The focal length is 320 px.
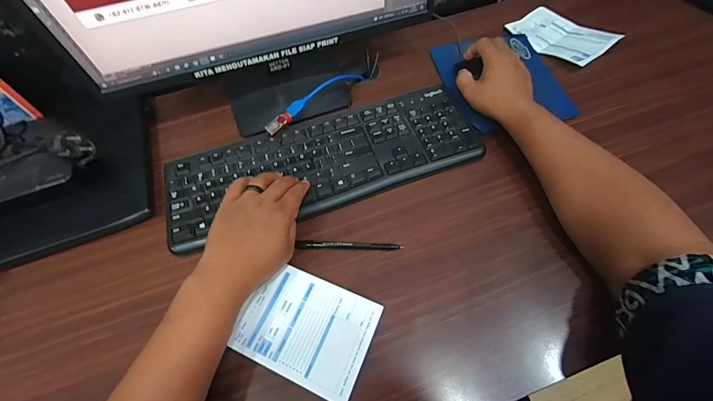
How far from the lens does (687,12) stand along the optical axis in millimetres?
663

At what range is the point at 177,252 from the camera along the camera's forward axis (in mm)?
410

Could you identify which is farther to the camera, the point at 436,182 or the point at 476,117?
the point at 476,117

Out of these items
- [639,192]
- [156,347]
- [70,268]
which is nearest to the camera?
[156,347]

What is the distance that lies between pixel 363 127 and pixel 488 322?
1.000 feet

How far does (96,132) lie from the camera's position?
0.504m

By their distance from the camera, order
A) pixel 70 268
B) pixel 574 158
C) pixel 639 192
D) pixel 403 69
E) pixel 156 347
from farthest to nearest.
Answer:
1. pixel 403 69
2. pixel 70 268
3. pixel 574 158
4. pixel 639 192
5. pixel 156 347

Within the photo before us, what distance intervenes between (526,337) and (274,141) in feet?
1.330

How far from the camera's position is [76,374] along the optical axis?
36.2cm

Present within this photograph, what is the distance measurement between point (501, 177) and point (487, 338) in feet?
0.696

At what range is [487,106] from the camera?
0.458 meters

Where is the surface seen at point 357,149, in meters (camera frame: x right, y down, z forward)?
(0.001, -0.073, 0.463)

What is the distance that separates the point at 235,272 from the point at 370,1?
41.1 cm

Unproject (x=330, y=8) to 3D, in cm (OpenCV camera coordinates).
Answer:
(-3.8, -27.8, 46.9)

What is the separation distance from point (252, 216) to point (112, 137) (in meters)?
0.328

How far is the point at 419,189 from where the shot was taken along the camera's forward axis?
1.412 ft

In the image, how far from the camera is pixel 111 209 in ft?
1.602

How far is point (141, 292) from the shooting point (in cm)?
42.6

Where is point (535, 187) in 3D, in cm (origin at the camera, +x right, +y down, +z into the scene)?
(23.9, -1.8, 43.3)

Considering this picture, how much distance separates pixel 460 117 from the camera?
48.3cm

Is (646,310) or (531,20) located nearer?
(646,310)

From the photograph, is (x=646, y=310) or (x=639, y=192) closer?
(x=646, y=310)

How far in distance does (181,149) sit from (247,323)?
0.299m
